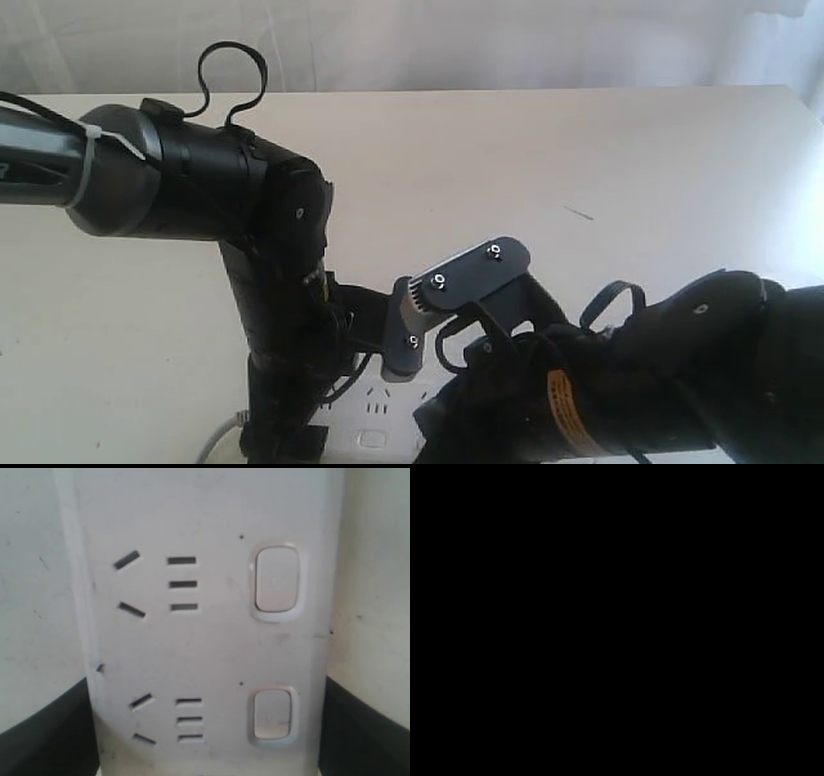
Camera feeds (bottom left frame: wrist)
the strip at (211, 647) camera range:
78 millimeters.
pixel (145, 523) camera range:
69 millimeters.
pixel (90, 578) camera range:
73 millimeters.
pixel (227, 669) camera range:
80 millimeters.
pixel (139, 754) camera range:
66 millimeters.
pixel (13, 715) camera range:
133 millimeters.
